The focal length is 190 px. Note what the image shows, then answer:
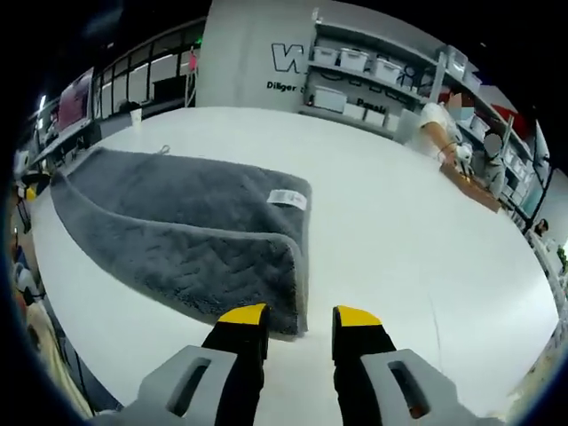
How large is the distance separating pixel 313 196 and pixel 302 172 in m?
0.080

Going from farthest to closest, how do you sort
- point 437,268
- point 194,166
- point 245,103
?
point 245,103
point 194,166
point 437,268

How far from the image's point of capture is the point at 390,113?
2.095 meters

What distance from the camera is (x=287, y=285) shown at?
0.148m

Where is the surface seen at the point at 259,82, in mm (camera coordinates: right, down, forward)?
(-483, -1982, 2115)

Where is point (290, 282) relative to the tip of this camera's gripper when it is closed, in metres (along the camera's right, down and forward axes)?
(-0.014, -0.004, 0.021)

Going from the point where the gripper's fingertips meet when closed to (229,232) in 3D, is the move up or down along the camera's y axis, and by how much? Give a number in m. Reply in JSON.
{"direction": "up", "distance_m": 0.044}

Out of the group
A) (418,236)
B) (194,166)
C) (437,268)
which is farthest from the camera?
(194,166)

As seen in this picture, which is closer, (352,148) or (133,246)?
(133,246)

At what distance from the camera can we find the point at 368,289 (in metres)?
0.168

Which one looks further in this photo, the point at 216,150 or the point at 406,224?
the point at 216,150

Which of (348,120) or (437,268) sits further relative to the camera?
(348,120)

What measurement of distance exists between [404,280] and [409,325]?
5.8 cm

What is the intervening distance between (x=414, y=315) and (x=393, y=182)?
0.335 meters

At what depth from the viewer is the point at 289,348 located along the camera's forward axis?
0.386 feet

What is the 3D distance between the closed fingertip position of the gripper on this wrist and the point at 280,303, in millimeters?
26

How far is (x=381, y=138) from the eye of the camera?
86.4cm

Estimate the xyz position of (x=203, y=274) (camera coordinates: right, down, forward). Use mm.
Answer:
(-77, 46, 143)

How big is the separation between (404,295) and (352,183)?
0.236 m

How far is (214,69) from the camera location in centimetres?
188.2

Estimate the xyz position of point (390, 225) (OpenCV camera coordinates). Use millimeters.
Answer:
(145, 8, 256)

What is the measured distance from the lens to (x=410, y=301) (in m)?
0.159

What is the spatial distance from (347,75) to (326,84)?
13.17 inches

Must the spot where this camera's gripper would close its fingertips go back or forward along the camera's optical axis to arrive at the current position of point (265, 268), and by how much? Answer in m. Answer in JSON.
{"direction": "forward", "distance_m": 0.031}

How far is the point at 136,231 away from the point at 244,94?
9.293 feet

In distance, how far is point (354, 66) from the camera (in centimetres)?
139.0

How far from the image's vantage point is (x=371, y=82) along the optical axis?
6.191 feet
